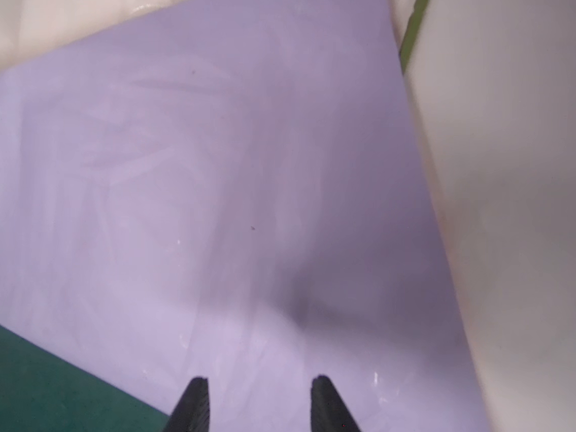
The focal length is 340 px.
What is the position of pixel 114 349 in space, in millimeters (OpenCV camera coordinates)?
(-79, 56, 148)

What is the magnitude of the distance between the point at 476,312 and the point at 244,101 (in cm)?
11.5

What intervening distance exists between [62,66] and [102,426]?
0.503 ft

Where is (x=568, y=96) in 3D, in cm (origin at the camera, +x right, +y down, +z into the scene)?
(9.4, -3.8, 12.6)

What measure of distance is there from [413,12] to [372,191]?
60mm

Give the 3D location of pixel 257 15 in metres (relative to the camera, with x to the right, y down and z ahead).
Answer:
(-0.012, -0.069, 0.123)

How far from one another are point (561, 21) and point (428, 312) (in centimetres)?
10.4

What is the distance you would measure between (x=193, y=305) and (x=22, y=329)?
8.5cm

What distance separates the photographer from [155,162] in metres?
0.132

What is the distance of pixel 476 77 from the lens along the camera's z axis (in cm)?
12.6

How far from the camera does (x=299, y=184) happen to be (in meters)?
0.132

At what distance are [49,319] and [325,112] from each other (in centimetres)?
14.7

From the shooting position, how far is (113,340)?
0.483 feet

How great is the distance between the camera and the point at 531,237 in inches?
5.29

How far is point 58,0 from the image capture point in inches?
4.89

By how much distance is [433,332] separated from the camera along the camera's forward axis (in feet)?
0.465

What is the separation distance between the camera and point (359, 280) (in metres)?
0.139

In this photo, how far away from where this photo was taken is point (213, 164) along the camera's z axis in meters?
0.131
